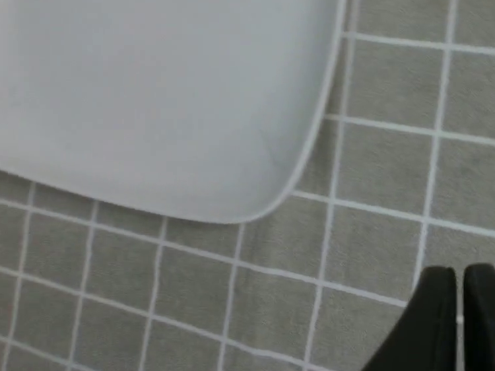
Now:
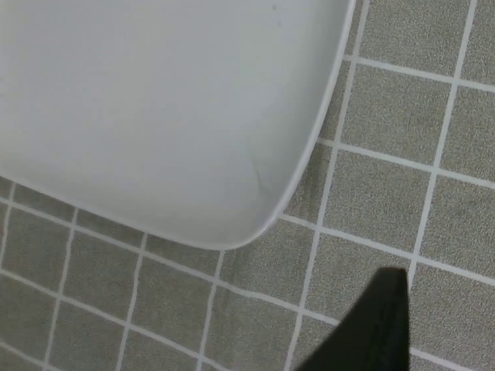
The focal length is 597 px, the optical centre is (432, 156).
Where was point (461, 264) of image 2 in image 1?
[467, 218]
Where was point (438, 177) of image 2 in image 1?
[441, 139]
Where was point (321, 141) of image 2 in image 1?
[327, 117]
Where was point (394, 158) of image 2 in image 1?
[396, 126]
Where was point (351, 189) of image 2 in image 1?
[357, 160]
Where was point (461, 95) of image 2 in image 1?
[455, 59]
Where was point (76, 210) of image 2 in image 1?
[95, 206]
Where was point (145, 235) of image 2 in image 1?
[163, 224]
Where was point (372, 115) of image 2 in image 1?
[372, 88]
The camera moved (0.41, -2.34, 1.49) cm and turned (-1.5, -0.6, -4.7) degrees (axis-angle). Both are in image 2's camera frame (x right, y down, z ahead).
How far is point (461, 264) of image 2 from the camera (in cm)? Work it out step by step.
Same point in image 1: (467, 218)
Lens distortion: small
Without the rotation = (467, 218) rotated by (1.5, 0.6, 4.7) degrees = (469, 205)
Disparity in y = 205 - 264 = -59 px
Pixels from centre = 205 - 156 = 49 px
Depth = (focal length * move down - pixels from centre * move ahead) / disparity = (597 * (-2.34) - 49 * 1.49) / (-59) = (-1396.98 - 73.01) / (-59) = -1469.99 / (-59) = 24.9 cm
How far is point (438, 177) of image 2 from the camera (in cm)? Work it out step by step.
Same point in image 1: (441, 139)
Lens distortion: small
Without the rotation = (441, 139) rotated by (1.5, 0.6, 4.7) degrees = (449, 124)
Disparity in y = 124 - 177 = -53 px
Pixels from centre = 124 - 156 = -32 px
Depth = (focal length * move down - pixels from centre * move ahead) / disparity = (597 * (-2.34) - (-32) * 1.49) / (-53) = (-1396.98 - (-47.68)) / (-53) = -1349.3 / (-53) = 25.5 cm
